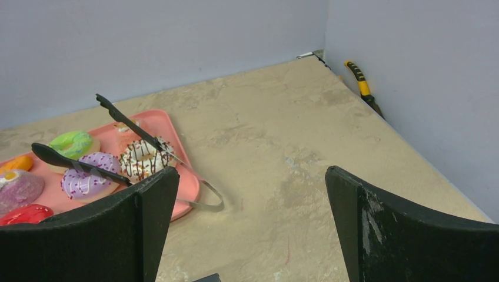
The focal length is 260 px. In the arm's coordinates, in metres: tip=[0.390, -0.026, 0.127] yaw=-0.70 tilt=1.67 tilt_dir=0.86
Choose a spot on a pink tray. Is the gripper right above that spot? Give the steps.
Pink tray: at (158, 120)
Where the gripper would land: (266, 257)
Error right in the picture ≈ -0.167 m
Error up in the picture ≈ 0.224 m
Picture right, in the arm's axes = (cos(yaw), sin(yaw)) = (cos(-0.70), sin(-0.70)) = (0.765, -0.644)
Picture up, in the arm's axes = (-sin(yaw), cos(yaw)) = (0.644, 0.765)
Move = error right · picture right + error up · picture up = -0.167 · (0.765, -0.644) + 0.224 · (0.644, 0.765) = (0.017, 0.279) m
Target = tip + move = (0.390, -0.026) + (0.017, 0.279) = (0.407, 0.253) m
Length of the move = √(0.017² + 0.279²) = 0.280 m
Lined up (within 0.02 m)? 0.280 ≥ 0.02, so no
